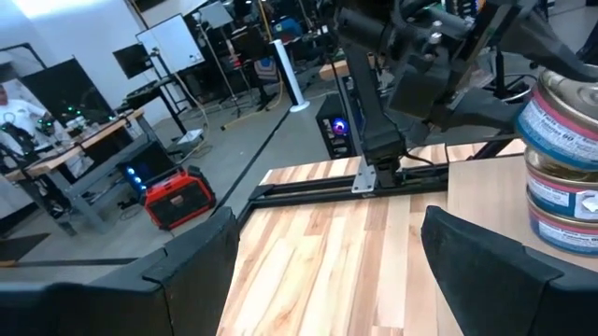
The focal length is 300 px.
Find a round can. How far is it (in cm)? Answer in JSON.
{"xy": [557, 122], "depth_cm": 22.3}
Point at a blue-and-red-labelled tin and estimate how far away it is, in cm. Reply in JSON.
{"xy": [570, 233], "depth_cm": 25.9}
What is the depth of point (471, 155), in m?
0.66
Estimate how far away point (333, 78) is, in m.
1.90
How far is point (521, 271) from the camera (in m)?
0.06
